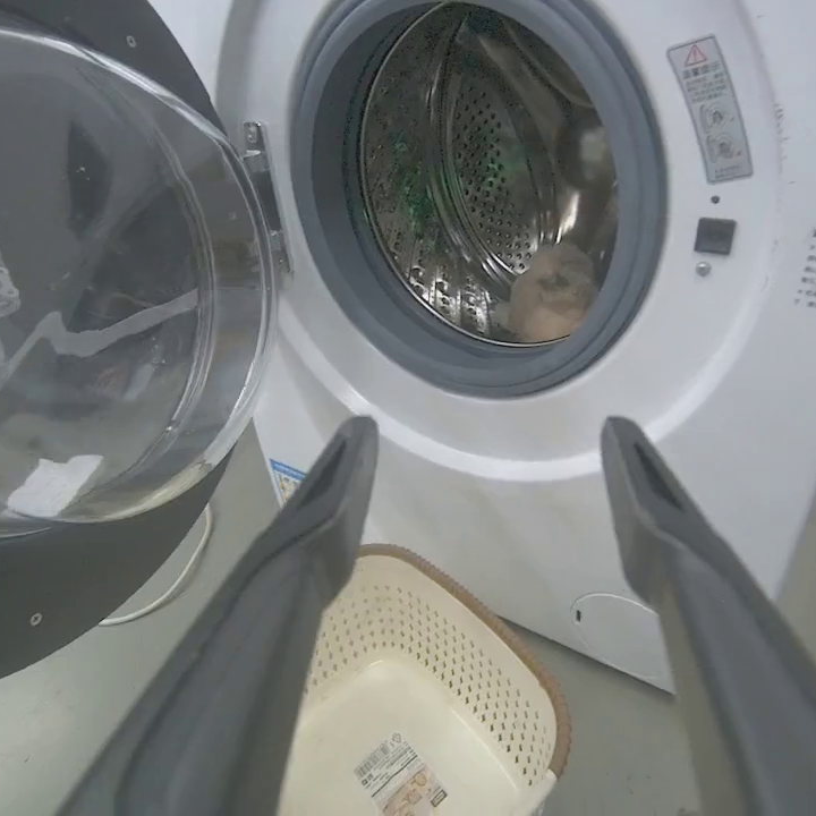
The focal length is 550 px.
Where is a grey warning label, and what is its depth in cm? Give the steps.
Pixel: (708, 109)
Edge pixels: (691, 41), (734, 179)
Span in the image = sqrt((734 - 691)^2 + (179 - 41)^2) = 145 px
Real span ≈ 8.1 cm
Depth = focal length * real span / span in the image = 550 * 8.1 / 145 = 30.7 cm
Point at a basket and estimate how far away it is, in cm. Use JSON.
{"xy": [479, 679], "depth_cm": 54.2}
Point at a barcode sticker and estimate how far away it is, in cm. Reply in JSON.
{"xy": [401, 775], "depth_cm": 52.6}
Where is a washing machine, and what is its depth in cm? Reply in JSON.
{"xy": [547, 489], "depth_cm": 50.6}
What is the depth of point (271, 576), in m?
0.074
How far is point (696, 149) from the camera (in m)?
0.334
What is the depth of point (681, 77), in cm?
32.0
